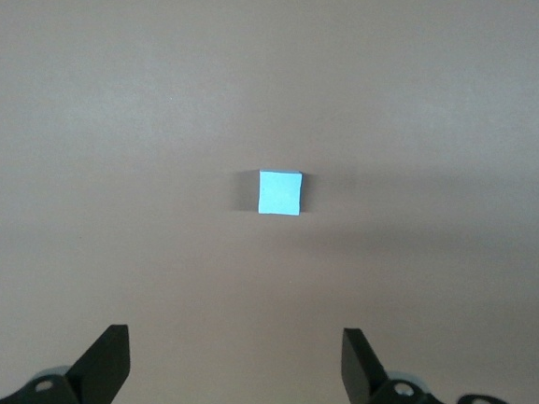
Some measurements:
by how far is the blue block at <279, 185> above or below the gripper axis in the wrist cam image
(A) up by 6.9 centimeters (B) down by 6.9 centimeters

A

Left or right of the gripper: the blue block at <279, 185>?
(A) left (B) right

B

How far away from the viewer does the blue block at <279, 185> sit?
(A) 28.8 centimeters (B) 51.2 centimeters

B

